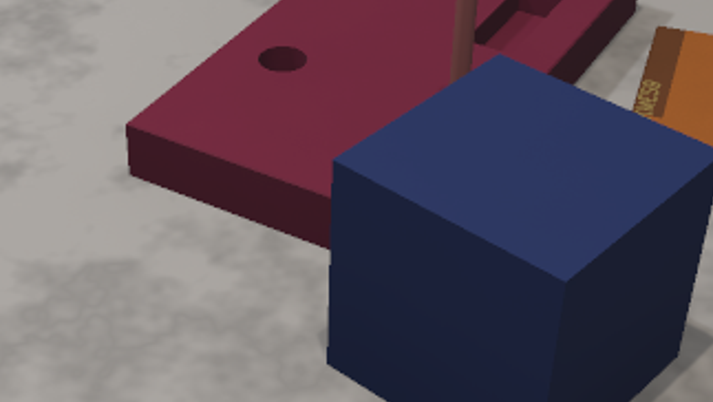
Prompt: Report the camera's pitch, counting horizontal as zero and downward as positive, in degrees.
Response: Approximately 37 degrees

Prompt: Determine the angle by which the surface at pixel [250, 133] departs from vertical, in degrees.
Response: Approximately 90 degrees

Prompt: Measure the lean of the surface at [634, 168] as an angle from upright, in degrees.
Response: Approximately 90 degrees

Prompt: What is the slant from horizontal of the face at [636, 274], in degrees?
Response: Approximately 90 degrees

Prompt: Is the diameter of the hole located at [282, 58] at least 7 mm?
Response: Yes

